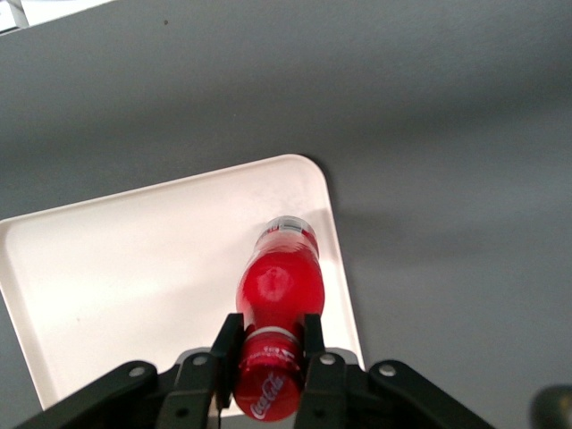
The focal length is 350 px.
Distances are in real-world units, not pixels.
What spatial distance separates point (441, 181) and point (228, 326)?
0.270 m

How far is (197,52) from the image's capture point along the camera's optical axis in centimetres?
32.9

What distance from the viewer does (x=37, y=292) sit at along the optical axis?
383mm

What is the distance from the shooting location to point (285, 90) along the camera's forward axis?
328mm

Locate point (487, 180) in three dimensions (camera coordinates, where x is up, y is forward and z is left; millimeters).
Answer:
(33, 327, -189)

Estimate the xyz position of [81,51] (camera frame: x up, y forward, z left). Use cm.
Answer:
(16.2, 33.7, 20.6)

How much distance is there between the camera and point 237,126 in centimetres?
33.7

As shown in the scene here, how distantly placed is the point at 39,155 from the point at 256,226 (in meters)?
0.239

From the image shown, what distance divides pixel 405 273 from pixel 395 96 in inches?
6.82

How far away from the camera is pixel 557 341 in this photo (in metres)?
0.347

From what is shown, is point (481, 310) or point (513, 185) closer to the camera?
point (513, 185)

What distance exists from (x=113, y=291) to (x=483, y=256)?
1.278 ft

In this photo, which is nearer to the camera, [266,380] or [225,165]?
[266,380]

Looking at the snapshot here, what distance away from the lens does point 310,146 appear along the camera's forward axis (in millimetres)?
335

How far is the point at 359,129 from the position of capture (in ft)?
1.079

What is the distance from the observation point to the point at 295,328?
0.152m

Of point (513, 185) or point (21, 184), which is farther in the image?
point (21, 184)

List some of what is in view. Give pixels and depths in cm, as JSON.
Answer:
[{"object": "tray", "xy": [133, 269], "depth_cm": 36.9}, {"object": "bottle", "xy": [275, 308], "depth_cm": 16.5}]
